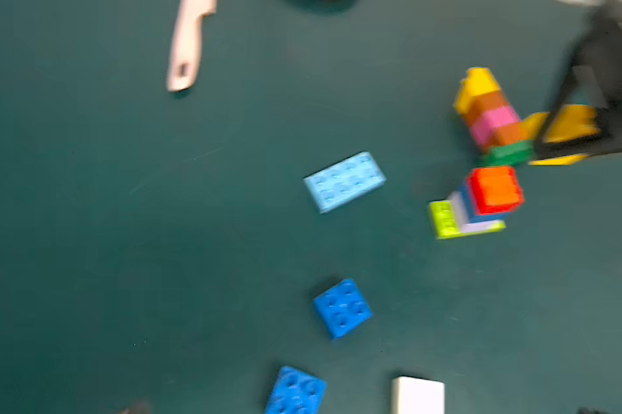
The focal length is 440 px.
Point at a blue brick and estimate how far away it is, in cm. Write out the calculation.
Pixel: (351, 177)
Endpoints: (313, 196), (377, 165)
Size in pixels = sqrt((377 - 313)^2 + (196 - 165)^2) = 71 px
Real size ≈ 6.5 cm
Depth = focal length * real size / size in pixels = 440 * 6.5 / 71 = 40.3 cm
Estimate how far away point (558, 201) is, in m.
0.445
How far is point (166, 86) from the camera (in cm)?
40.3
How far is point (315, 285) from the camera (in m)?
0.355
